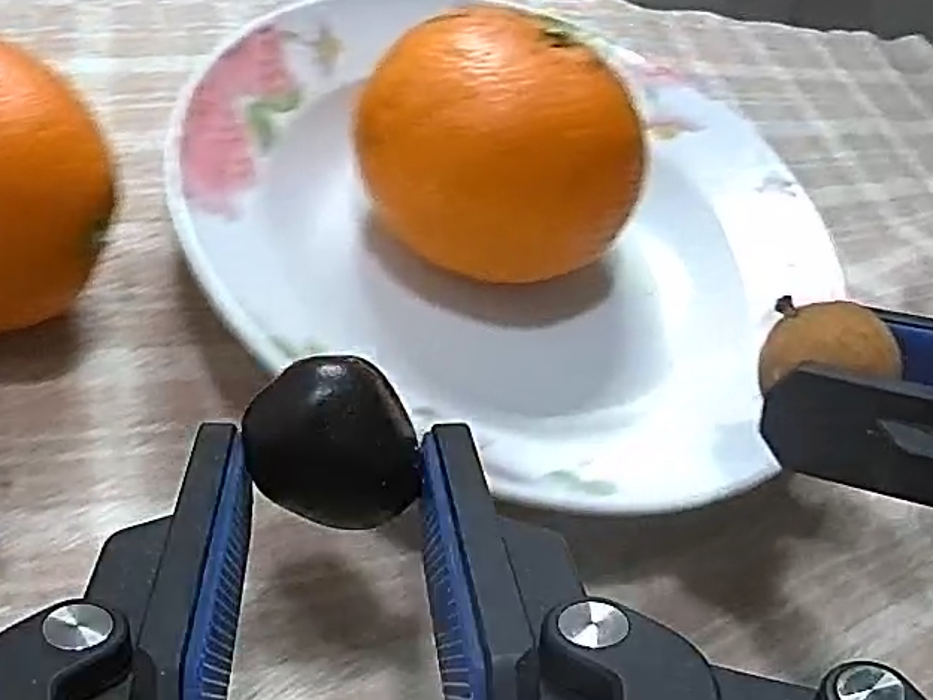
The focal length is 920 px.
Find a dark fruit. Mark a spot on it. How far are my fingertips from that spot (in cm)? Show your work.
Where the fingertips would meet: pixel (335, 456), depth ~ 13.1 cm
Dark fruit: pixel (329, 442), depth ~ 11.2 cm
Forward = object depth - fingertip depth = 11.2 - 13.1 = -1.9 cm
Right of the fingertips ~ -0.1 cm
Down from the fingertips ~ -0.7 cm
Distance = sqrt(forward**2 + right**2 + down**2) = sqrt((-1.9)**2 + (-0.1)**2 + (-0.7)**2) = 2.0 cm
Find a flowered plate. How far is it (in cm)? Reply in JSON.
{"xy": [711, 251], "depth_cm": 24.5}
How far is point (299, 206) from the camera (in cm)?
23.0
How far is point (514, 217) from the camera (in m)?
0.201
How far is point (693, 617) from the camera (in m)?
0.175
